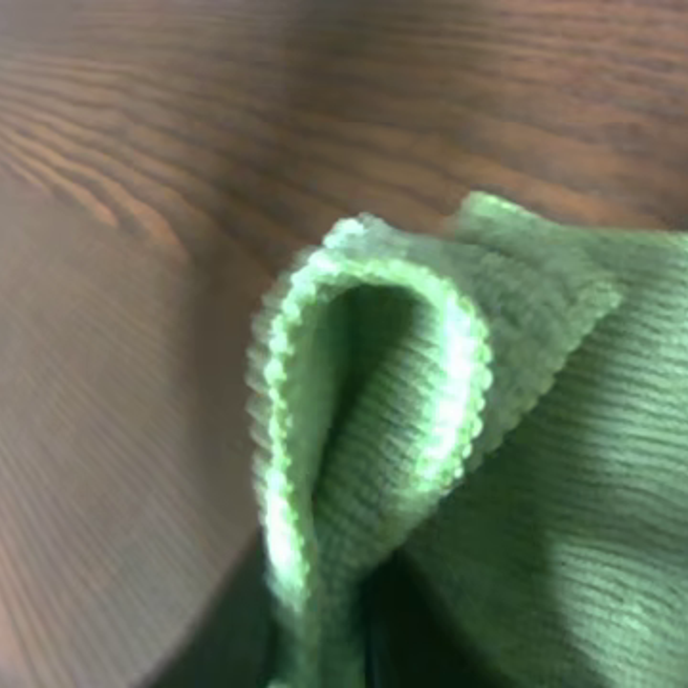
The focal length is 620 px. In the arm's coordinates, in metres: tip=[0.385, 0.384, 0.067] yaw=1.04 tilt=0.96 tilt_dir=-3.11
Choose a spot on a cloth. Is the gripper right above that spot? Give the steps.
Cloth: at (587, 411)
Spot straight below the gripper: (467, 566)
Gap right in the picture ≈ 0.031 m
Gap up in the picture ≈ 0.031 m
Picture right, in the arm's axes = (cos(yaw), sin(yaw)) = (cos(1.04), sin(1.04)) = (0.506, 0.862)
Picture up, in the arm's axes = (-sin(yaw), cos(yaw)) = (-0.862, 0.506)
Move = gap right × picture right + gap up × picture up = 0.031 × (0.506, 0.862) + 0.031 × (-0.862, 0.506) = (-0.011, 0.042) m
Goal = tip + move = (0.385, 0.384) + (-0.011, 0.042) = (0.374, 0.426) m
Length of the move = √((-0.011)² + 0.042²) = 0.043 m
Lined up (within 0.02 m)? 0.043 ≥ 0.02, so no
